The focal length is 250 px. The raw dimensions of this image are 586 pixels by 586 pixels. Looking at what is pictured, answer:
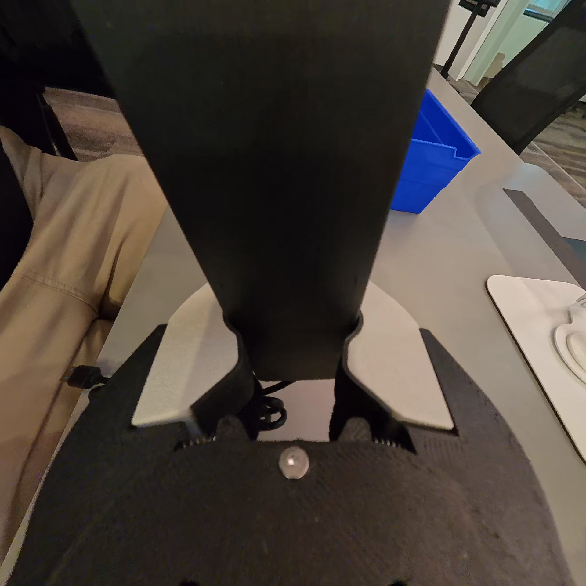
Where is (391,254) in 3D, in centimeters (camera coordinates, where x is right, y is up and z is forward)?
(12.9, 5.1, 32.3)

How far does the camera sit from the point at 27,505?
17.0cm

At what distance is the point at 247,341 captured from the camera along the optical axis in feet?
0.313

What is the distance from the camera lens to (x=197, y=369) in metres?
0.072

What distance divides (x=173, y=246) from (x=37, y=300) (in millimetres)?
123

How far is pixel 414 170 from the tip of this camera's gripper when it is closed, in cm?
27.5

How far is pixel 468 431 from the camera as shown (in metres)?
0.059

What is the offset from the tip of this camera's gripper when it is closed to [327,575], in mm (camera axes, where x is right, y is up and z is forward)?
(5, -52, -107)

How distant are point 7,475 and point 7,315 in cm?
11.9

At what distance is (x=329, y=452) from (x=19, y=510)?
0.833ft

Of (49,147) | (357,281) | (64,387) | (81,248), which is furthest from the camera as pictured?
(49,147)

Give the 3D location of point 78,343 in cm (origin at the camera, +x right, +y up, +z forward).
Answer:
(-20.5, -4.8, 23.5)

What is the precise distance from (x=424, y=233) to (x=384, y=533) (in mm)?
388

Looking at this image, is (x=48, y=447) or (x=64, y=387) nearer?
(x=48, y=447)

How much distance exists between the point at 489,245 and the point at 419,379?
0.409m

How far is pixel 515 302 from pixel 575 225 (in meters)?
0.316

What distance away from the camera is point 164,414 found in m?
0.061

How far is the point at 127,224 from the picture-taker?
0.972ft

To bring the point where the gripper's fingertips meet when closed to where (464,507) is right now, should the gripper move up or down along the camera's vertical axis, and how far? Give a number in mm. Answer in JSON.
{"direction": "down", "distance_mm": 48}

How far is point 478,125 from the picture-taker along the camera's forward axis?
70.2 cm

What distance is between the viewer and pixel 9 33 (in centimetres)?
22.3

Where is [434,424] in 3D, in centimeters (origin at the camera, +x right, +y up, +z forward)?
(3.5, -3.2, 6.0)

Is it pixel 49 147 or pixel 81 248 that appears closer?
pixel 81 248

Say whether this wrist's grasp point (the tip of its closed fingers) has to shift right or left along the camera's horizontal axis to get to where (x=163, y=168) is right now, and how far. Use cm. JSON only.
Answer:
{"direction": "left", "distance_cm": 2.6}

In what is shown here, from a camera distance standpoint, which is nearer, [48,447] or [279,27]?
[279,27]

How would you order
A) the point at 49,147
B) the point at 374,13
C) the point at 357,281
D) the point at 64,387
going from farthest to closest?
the point at 49,147, the point at 64,387, the point at 357,281, the point at 374,13

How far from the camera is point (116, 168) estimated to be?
0.308 meters
